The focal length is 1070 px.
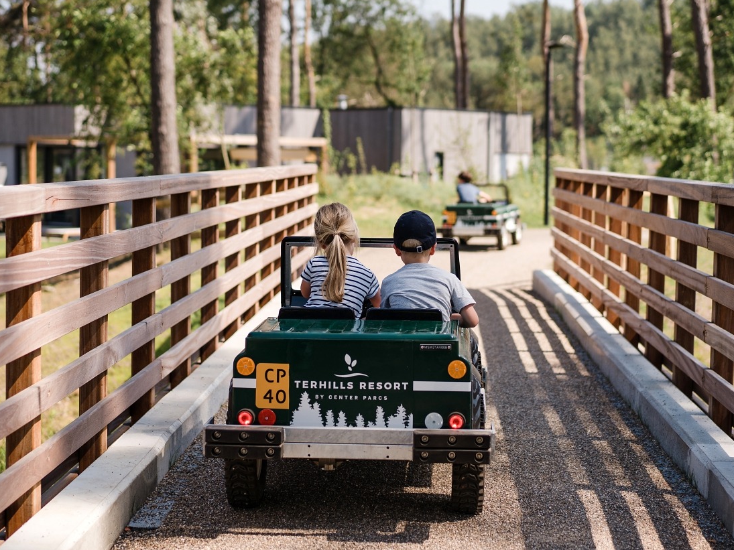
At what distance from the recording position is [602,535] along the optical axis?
15.6ft

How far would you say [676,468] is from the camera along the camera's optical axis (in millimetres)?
5773

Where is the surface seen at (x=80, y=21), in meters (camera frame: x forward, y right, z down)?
(24.36, -6.55, -5.80)

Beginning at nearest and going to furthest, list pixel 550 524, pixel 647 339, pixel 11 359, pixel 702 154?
pixel 11 359
pixel 550 524
pixel 647 339
pixel 702 154

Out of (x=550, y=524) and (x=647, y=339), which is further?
(x=647, y=339)

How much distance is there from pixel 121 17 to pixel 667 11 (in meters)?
17.7

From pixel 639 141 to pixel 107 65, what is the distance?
13715mm

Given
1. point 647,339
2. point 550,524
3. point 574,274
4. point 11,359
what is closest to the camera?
point 11,359

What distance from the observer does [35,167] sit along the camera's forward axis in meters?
34.6

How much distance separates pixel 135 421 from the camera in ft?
19.6

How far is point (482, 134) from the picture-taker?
151ft

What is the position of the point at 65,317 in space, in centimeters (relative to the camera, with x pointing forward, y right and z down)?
(453, -128, 18)

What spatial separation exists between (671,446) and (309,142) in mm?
27686

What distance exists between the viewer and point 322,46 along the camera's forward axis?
236ft

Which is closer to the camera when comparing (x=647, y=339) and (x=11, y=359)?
(x=11, y=359)

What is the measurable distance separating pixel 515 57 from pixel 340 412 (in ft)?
200

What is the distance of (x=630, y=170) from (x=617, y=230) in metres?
25.0

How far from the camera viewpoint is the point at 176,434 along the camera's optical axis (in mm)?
5808

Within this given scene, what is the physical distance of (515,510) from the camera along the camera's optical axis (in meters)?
5.11

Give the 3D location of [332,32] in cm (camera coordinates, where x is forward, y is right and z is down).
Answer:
(7044, -230, -1604)

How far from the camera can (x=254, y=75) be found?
27577 mm

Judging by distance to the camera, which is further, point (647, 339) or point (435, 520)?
point (647, 339)

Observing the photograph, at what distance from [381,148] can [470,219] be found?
23.5m
